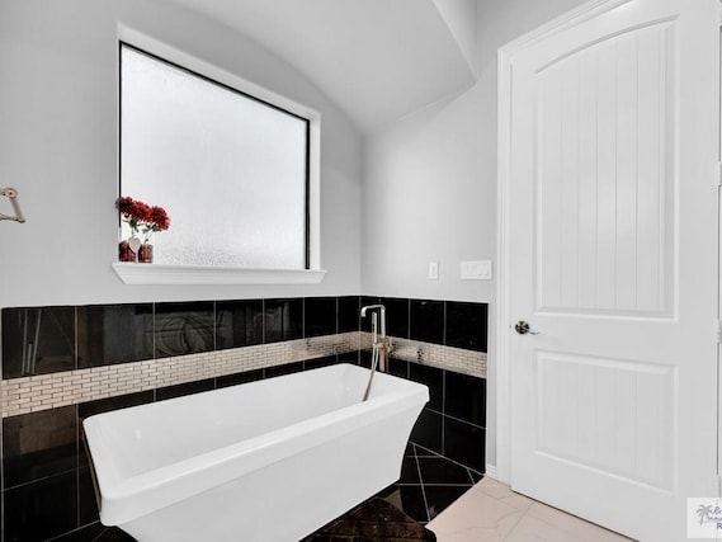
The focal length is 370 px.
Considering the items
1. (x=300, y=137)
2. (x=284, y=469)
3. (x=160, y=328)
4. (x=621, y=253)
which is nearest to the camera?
(x=284, y=469)

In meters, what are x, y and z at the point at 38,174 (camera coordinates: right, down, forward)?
(-1.32, -0.40, 1.59)

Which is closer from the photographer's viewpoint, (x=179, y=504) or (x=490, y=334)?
(x=179, y=504)

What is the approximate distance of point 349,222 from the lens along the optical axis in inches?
110

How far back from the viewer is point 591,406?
5.55ft

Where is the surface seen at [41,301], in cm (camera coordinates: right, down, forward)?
(-132, 13, 159)

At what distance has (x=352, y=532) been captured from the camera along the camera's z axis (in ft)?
5.40

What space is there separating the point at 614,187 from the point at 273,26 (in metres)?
2.00

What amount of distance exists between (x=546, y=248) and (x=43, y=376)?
2327 millimetres

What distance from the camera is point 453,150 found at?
7.40 feet

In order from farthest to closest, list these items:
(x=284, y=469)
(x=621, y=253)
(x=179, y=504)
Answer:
(x=621, y=253) > (x=284, y=469) > (x=179, y=504)

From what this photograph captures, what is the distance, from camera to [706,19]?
4.57 ft

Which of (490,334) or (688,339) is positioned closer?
(688,339)

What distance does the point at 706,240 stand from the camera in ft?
4.59

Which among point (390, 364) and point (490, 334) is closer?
point (490, 334)

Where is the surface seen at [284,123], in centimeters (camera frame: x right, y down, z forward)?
(-52, -101, 256)

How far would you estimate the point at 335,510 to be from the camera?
1.61 metres

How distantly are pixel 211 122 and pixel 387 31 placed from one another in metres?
1.13

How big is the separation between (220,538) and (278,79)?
2.40 metres

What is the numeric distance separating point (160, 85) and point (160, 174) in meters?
0.48

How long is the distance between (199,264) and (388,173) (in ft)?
4.58

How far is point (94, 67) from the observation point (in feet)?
5.63

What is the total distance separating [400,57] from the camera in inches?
86.1
